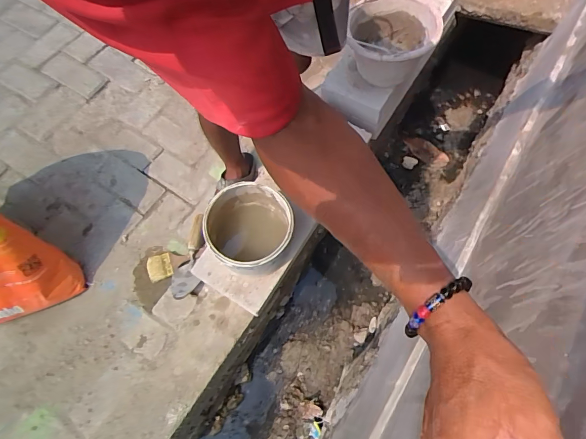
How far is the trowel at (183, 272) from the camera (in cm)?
105.3
